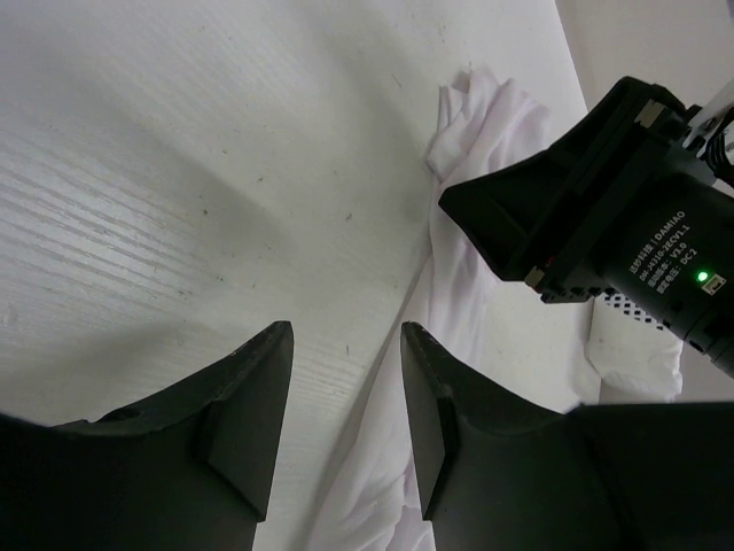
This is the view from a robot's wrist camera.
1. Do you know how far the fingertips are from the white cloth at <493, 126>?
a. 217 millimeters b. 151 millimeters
a.
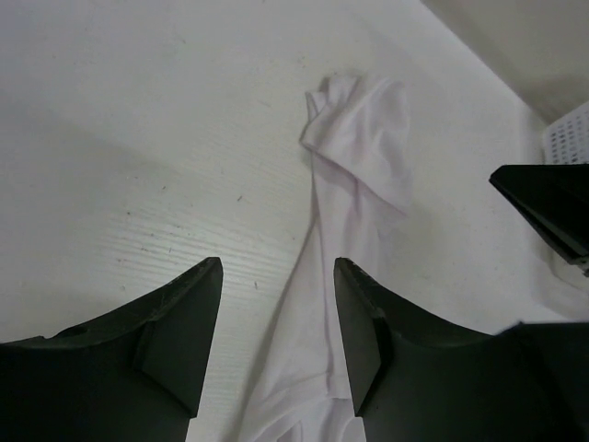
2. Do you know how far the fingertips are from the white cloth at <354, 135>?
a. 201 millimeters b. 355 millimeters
a.
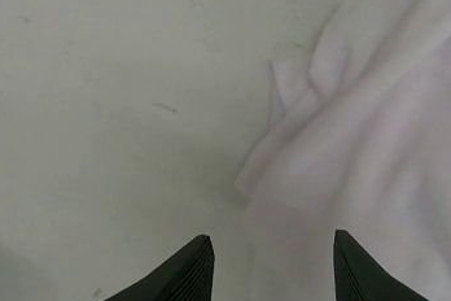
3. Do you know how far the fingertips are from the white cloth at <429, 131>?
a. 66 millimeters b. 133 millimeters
a.
